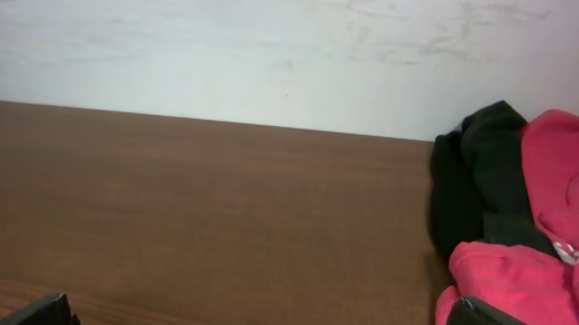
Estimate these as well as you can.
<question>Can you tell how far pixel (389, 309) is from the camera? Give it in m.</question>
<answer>Pixel (389, 309) sits about 0.320 metres away.</answer>
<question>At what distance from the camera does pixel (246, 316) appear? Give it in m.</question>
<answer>It's about 0.304 metres away.</answer>
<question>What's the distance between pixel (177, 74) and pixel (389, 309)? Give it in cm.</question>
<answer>Close to 47.0 centimetres.</answer>
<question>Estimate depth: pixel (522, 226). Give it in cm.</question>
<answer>Approximately 39.1 centimetres.</answer>
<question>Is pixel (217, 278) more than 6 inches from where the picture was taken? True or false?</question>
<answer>True</answer>
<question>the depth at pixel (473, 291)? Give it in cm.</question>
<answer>30.5 centimetres or so.</answer>
